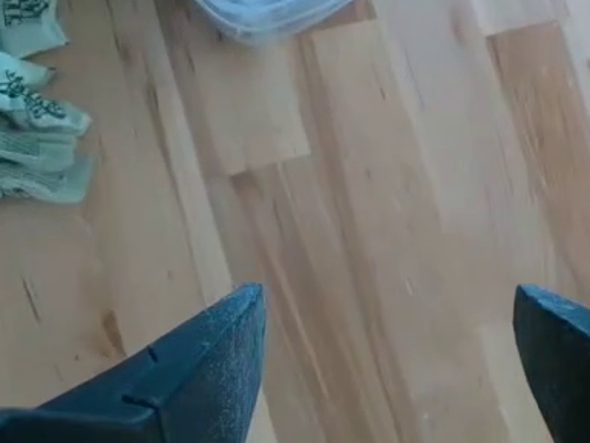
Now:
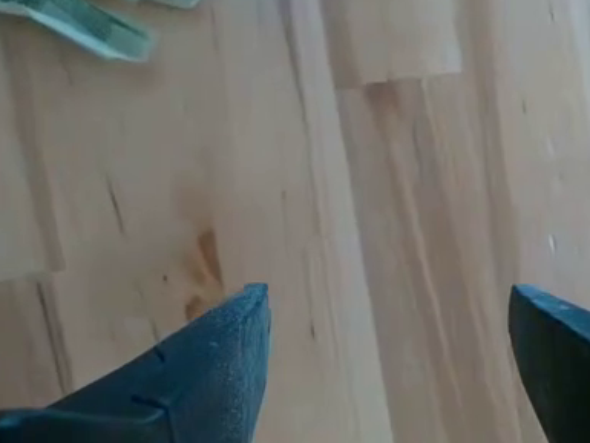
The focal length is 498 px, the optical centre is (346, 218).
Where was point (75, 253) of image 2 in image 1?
[1, 345]
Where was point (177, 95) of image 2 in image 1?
[74, 206]
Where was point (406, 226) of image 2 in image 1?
[277, 286]
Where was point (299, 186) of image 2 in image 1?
[182, 265]
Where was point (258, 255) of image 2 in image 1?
[153, 327]
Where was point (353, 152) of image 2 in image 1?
[224, 232]
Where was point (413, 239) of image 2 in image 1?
[284, 297]
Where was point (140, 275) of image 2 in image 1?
[55, 356]
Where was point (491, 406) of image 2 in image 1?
[372, 434]
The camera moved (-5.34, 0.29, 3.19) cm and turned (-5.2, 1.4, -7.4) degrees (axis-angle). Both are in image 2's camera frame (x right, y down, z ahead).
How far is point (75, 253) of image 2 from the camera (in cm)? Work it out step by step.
Match in image 1: (1, 345)
Lens distortion: small
Without the rotation = (1, 345) rotated by (5.2, -1.4, 7.4) degrees = (-23, 254)
Disparity in x = -23 - 75 = -98 px
Pixels from centre = -23 - 346 = -369 px
Depth = (focal length * move right - pixels from centre * move ahead) / disparity = (498 * (-5.34) - (-369) * 3.19) / (-98) = (-2659.32 - (-1177.11)) / (-98) = -1482.21 / (-98) = 15.1 cm
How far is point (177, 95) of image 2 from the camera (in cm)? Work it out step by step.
Match in image 1: (74, 206)
Lens distortion: small
Without the rotation = (74, 206) rotated by (5.2, -1.4, 7.4) degrees = (62, 124)
Disparity in x = 62 - 177 = -115 px
Pixels from centre = 62 - 346 = -284 px
Depth = (focal length * move right - pixels from centre * move ahead) / disparity = (498 * (-5.34) - (-284) * 3.19) / (-115) = (-2659.32 - (-905.96)) / (-115) = -1753.36 / (-115) = 15.2 cm
